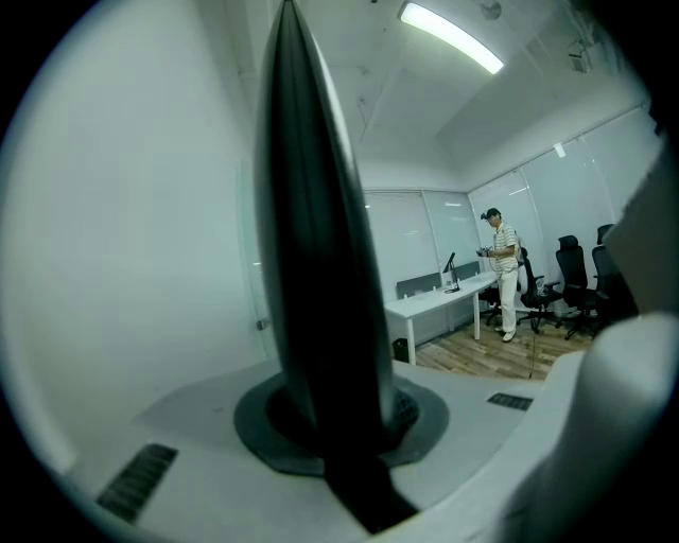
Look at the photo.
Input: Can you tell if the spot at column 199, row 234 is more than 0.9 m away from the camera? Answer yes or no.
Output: no
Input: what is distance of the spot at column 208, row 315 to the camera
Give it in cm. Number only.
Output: 56.9
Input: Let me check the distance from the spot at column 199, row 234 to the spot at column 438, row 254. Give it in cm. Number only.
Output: 266.1
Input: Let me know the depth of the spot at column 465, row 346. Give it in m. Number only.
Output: 1.638
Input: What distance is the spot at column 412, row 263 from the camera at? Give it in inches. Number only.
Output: 82.4
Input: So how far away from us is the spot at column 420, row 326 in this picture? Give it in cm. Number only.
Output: 209.0
